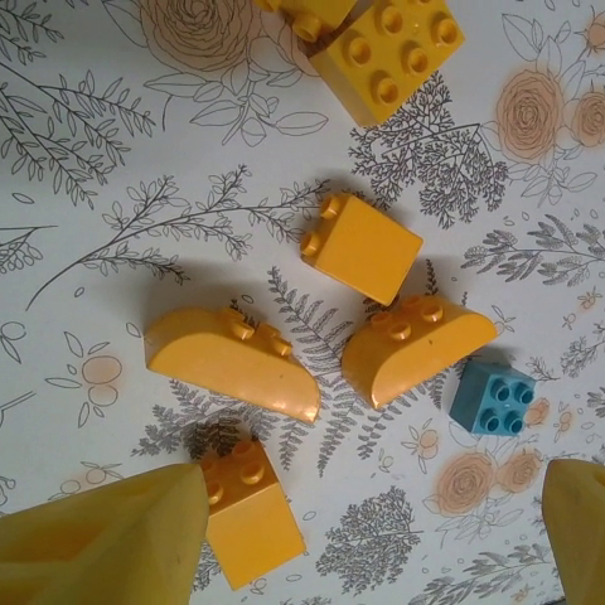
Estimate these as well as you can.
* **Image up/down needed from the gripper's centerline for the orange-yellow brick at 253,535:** Down
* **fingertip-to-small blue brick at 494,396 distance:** 15.3 cm
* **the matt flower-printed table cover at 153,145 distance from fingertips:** 13.6 cm
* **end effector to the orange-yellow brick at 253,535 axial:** 5.9 cm
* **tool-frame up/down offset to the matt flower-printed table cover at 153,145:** 4.8 cm up
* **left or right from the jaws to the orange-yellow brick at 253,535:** Left
